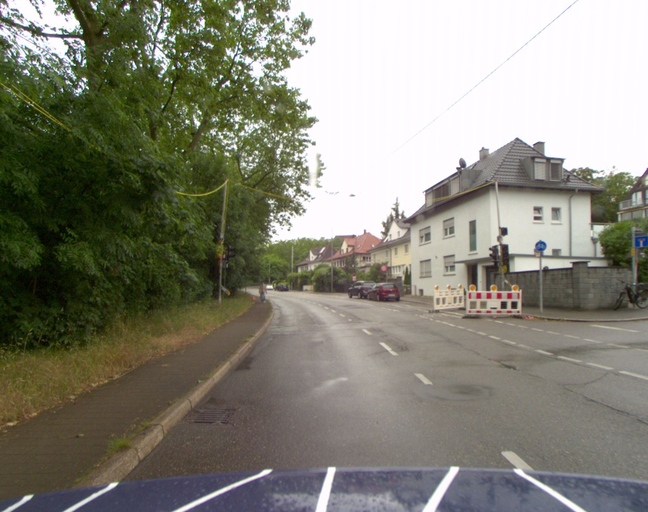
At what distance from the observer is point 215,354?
316 inches

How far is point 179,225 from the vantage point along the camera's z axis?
7.68m

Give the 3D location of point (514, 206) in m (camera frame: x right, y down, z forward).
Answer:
(12.71, -3.23, 24.18)

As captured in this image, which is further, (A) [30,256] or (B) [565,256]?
(B) [565,256]

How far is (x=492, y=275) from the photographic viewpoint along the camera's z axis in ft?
65.8

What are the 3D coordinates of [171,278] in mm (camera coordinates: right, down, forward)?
(-4641, 705, 11187)

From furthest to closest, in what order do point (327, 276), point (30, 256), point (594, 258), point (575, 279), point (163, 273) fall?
point (327, 276)
point (594, 258)
point (575, 279)
point (163, 273)
point (30, 256)

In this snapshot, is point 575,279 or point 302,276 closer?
point 575,279

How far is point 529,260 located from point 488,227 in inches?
172

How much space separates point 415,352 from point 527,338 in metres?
3.73

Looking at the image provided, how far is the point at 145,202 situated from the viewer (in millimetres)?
6327

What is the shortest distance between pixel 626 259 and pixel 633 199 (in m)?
46.0

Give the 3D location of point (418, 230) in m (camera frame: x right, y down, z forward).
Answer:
(9.02, -2.37, 34.70)

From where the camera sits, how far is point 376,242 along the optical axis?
7477 cm

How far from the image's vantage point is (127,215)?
6.24 meters

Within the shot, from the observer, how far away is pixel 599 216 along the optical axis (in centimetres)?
6774

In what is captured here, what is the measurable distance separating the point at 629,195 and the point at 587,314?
184 feet

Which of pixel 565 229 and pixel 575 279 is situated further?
pixel 565 229

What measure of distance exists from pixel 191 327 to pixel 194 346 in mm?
1355

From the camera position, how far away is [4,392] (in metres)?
4.08

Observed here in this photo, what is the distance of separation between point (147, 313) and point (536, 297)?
16.1 metres

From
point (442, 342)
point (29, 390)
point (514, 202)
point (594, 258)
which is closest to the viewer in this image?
point (29, 390)

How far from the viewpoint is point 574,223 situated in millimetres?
24945
